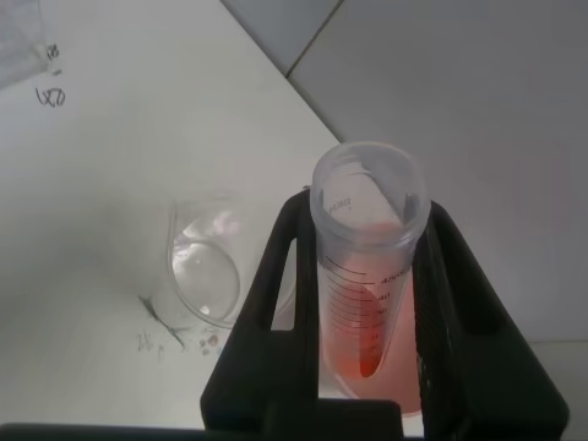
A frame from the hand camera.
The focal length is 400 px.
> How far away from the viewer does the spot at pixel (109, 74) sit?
It's about 0.339 m away.
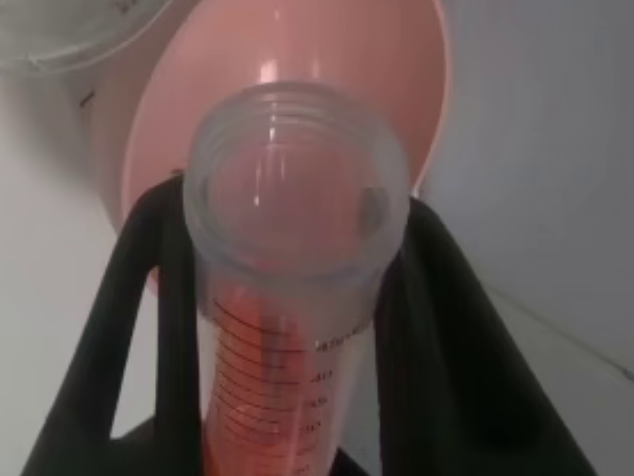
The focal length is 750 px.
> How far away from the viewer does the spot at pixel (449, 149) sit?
It's about 0.428 m away.
